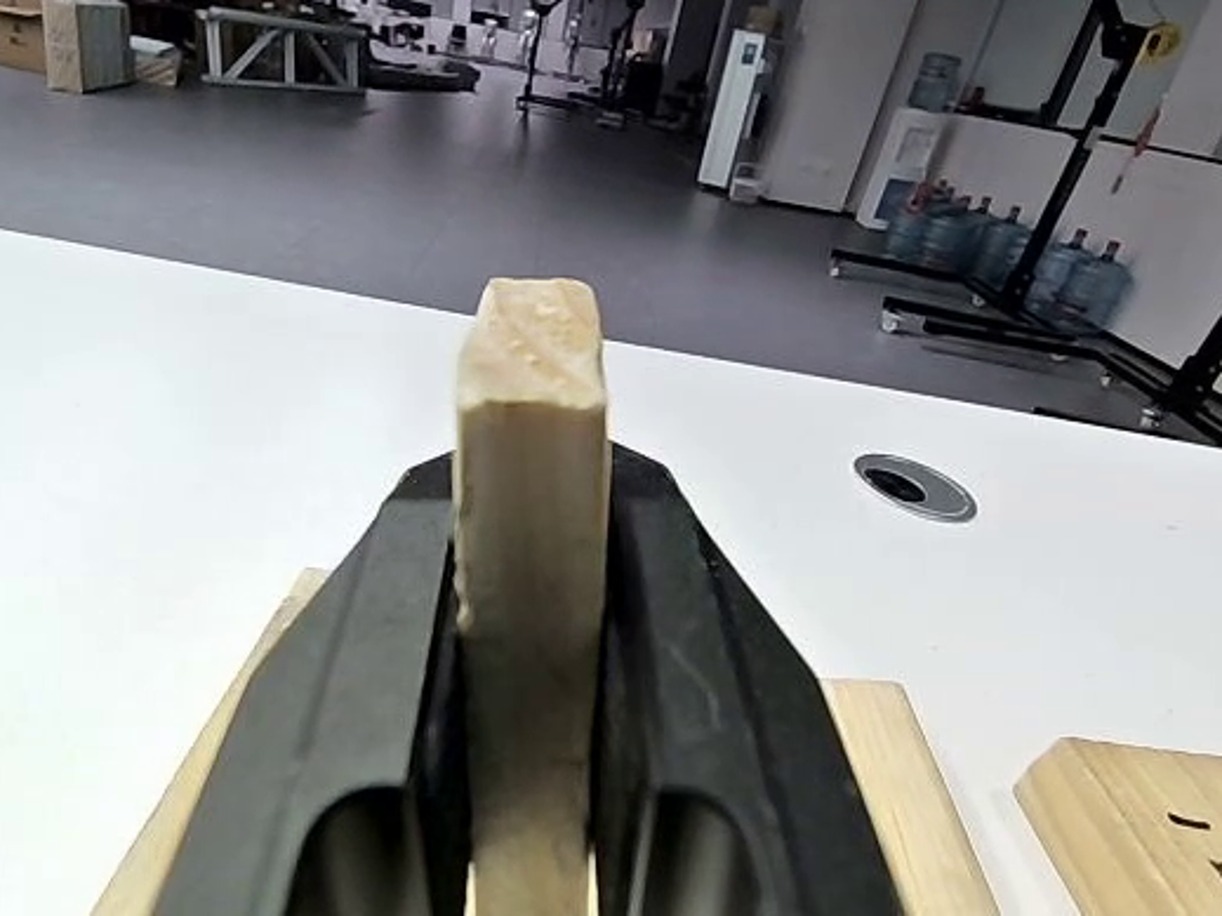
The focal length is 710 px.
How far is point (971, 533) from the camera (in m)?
0.34
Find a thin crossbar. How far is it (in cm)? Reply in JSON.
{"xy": [530, 354], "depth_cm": 6.6}
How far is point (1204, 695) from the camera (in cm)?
26.2
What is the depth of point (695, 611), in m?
0.06
